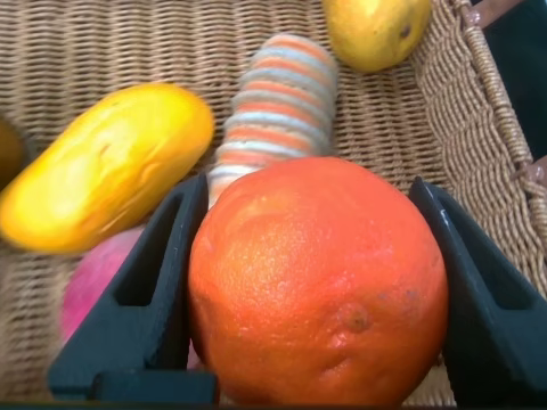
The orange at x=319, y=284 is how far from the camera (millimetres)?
75 millimetres
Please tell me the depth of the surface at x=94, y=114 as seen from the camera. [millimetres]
187 millimetres
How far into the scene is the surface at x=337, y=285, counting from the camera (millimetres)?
75 millimetres
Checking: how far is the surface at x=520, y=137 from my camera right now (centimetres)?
20.2 centimetres
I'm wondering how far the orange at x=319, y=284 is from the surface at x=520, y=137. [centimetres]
18.8 centimetres
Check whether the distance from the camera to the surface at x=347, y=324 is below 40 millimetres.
nope
